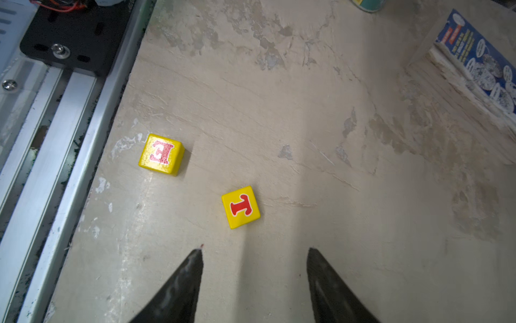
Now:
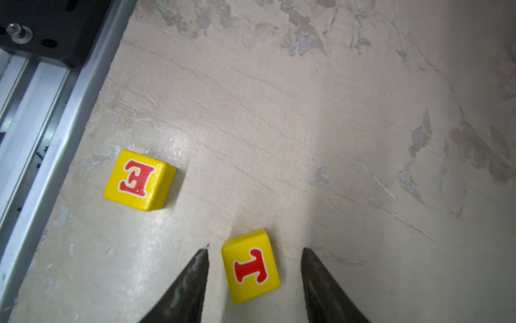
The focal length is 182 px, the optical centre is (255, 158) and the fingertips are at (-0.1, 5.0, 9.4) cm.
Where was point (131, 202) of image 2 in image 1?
[159, 167]
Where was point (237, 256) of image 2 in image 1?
[232, 199]
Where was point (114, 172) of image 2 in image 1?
[145, 148]
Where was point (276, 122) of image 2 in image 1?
[254, 116]
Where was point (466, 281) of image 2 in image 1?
[377, 215]
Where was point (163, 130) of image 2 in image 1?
[173, 122]
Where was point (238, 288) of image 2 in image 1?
[233, 218]
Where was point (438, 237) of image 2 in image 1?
[361, 189]
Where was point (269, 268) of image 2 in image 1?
[253, 206]
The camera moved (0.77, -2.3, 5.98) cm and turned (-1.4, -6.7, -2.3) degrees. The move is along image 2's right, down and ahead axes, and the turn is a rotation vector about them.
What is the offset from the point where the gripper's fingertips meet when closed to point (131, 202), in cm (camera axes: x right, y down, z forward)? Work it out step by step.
Same point in image 1: (159, 167)
Lens distortion: small
Corrected for the turn = (159, 167) rotated by (1.4, 6.7, 2.3) degrees = (185, 159)
Parallax in x = 185 - 131 = 54 px
Pixels from centre = 185 - 255 = -70 px
Depth = (focal length * move right - pixels from centre * move ahead) / parallax = (182 * 0.77 - (-70) * 5.98) / 54 = (140.14 - (-418.6)) / 54 = 558.74 / 54 = 10.3 cm
Right of the camera ~ -7.0 cm
Down from the camera ~ 2.3 cm
Offset = (right, down, depth) - fingertips = (-7.0, 2.3, 10.3) - (-0.1, 5.0, 9.4) = (-6.9, -2.7, 0.9) cm
Between the fingers? no
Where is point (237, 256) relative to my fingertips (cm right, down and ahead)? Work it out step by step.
Same point in image 1: (232, 199)
Lens distortion: small
Corrected for the turn = (232, 199) rotated by (1.4, 6.7, 2.3) degrees = (252, 194)
Parallax in y = 194 - 256 = -62 px
Pixels from centre = 194 - 158 = 36 px
Depth = (focal length * move down - pixels from centre * move ahead) / parallax = (182 * (-2.3) - 36 * 5.98) / (-62) = (-418.6 - 215.28) / (-62) = -633.88 / (-62) = 10.2 cm
Right of the camera ~ -1.0 cm
Down from the camera ~ 5.1 cm
Offset = (right, down, depth) - fingertips = (-1.0, 5.1, 10.2) - (-0.1, 5.0, 9.4) = (-0.9, 0.1, 0.8) cm
Between the fingers? maybe
